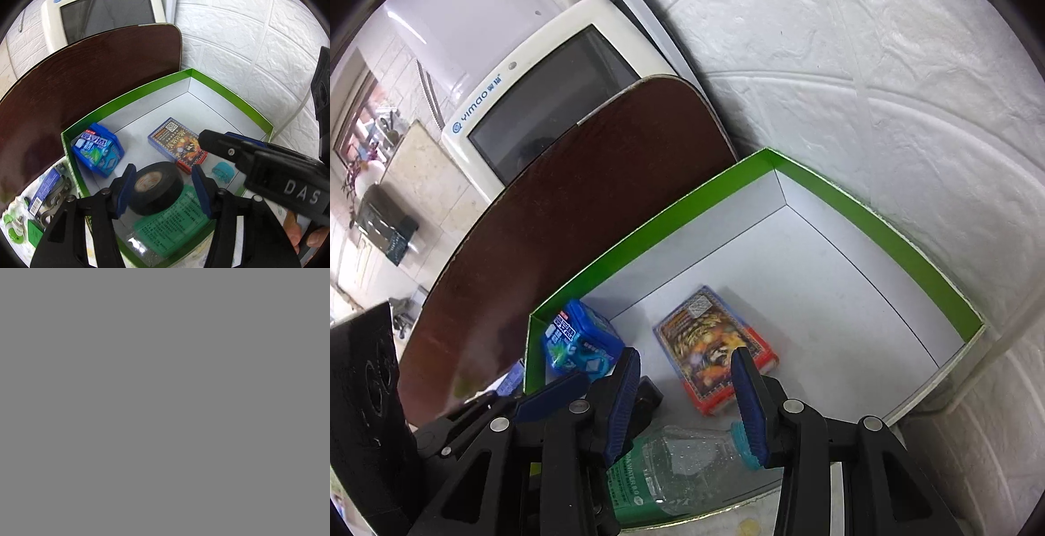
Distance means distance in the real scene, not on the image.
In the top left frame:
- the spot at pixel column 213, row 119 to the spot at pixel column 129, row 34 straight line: 8.7 inches.
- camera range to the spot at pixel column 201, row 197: 3.3 inches.
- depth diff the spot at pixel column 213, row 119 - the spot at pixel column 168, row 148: 2.5 inches.
